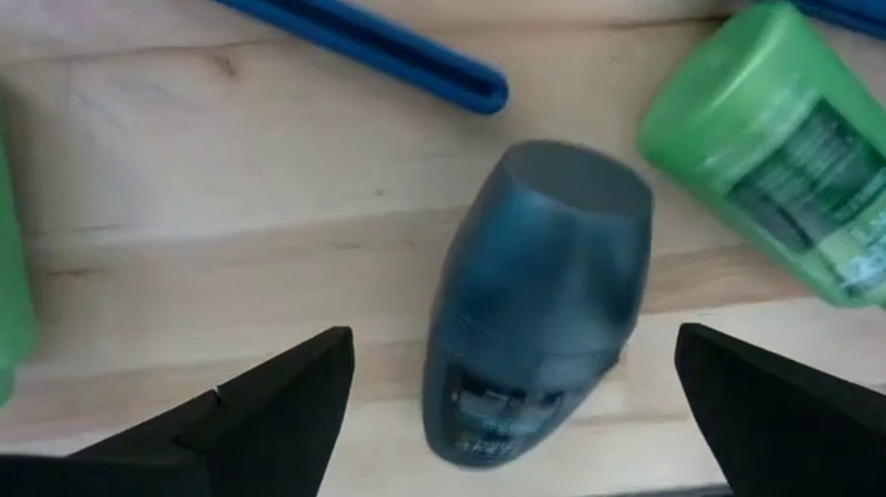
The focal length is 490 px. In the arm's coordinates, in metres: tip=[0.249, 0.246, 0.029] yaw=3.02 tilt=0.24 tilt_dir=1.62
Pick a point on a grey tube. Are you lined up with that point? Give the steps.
Grey tube: at (531, 301)
Where the gripper would land: (526, 352)
Gap right in the picture ≈ 0.000 m
Gap up in the picture ≈ 0.017 m
Picture right, in the arm's axes = (cos(yaw), sin(yaw)) = (cos(3.02), sin(3.02)) = (-0.993, 0.121)
Picture up, in the arm's axes = (-sin(yaw), cos(yaw)) = (-0.121, -0.993)
Move = gap right · picture right + gap up · picture up = 0.000 · (-0.993, 0.121) + 0.017 · (-0.121, -0.993) = (-0.002, -0.017) m
New position = tip + move = (0.249, 0.246) + (-0.002, -0.017) = (0.247, 0.229) m
Distance to move = √((-0.002)² + (-0.017)²) = 0.017 m
Lined up (within 0.02 m)? 0.017 < 0.02, so yes
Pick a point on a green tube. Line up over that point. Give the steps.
Green tube: at (799, 151)
Where the gripper would land: (526, 352)
Gap right in the picture ≈ 0.054 m
Gap up in the picture ≈ 0.041 m
Picture right, in the arm's axes = (cos(yaw), sin(yaw)) = (cos(3.02), sin(3.02)) = (-0.993, 0.121)
Picture up, in the arm's axes = (-sin(yaw), cos(yaw)) = (-0.121, -0.993)
Move = gap right · picture right + gap up · picture up = 0.054 · (-0.993, 0.121) + 0.041 · (-0.121, -0.993) = (-0.059, -0.034) m
New position = tip + move = (0.249, 0.246) + (-0.059, -0.034) = (0.190, 0.212) m
Distance to move = √((-0.059)² + (-0.034)²) = 0.068 m
Lined up to begin with (within 0.02 m)? 0.068 ≥ 0.02, so no
